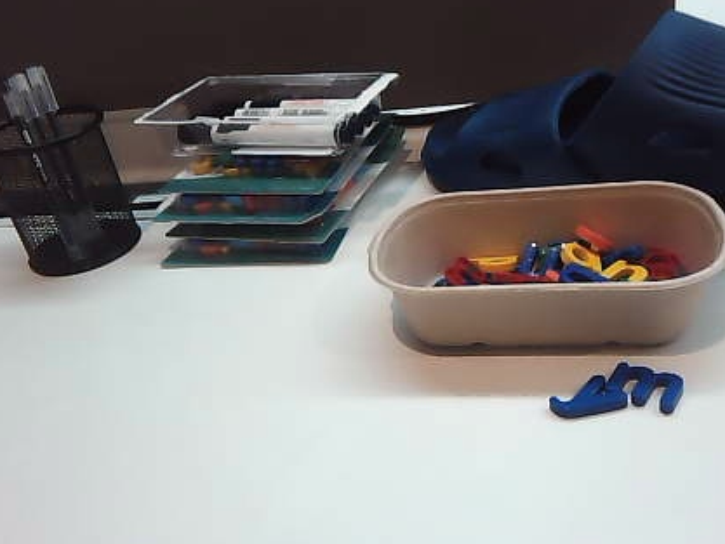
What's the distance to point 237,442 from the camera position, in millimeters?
approx. 401 mm
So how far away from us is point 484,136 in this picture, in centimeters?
approx. 56.7 cm
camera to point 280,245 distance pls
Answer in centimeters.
approx. 56.5 cm
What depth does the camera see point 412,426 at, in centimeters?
approx. 38.7 cm
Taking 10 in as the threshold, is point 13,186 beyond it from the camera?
yes
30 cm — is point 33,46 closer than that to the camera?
no
